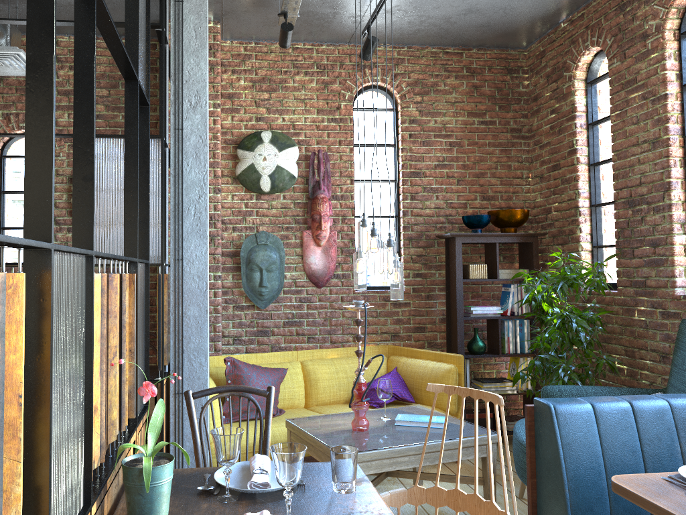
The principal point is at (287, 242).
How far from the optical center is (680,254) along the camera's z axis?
3514mm

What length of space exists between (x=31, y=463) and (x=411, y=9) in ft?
13.8

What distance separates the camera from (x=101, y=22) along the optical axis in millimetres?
1668

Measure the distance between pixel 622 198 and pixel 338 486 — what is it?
10.6 ft

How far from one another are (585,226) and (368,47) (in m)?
2.11

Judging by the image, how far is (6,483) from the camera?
89 cm

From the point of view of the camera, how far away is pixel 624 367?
395 centimetres

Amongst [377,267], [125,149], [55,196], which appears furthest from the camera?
[55,196]

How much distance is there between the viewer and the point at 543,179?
4.92 meters

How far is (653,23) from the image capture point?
144 inches

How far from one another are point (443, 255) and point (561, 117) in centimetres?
143

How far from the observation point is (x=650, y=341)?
370 centimetres

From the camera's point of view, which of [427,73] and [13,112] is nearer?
[13,112]

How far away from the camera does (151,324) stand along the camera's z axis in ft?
15.5

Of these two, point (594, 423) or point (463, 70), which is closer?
point (594, 423)

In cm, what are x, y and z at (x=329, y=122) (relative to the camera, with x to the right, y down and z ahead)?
(36, -101, 498)

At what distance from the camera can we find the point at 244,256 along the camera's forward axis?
15.7 feet

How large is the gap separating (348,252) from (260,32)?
1.94 m

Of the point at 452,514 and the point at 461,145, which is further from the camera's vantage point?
the point at 461,145

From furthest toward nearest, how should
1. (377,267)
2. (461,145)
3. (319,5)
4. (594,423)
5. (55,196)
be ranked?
1. (461,145)
2. (55,196)
3. (319,5)
4. (377,267)
5. (594,423)

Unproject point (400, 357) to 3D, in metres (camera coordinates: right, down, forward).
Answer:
(0.91, 0.92, 4.72)

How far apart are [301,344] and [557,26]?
327 centimetres

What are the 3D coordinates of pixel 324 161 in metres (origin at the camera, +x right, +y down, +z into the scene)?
(0.31, -0.67, 4.96)
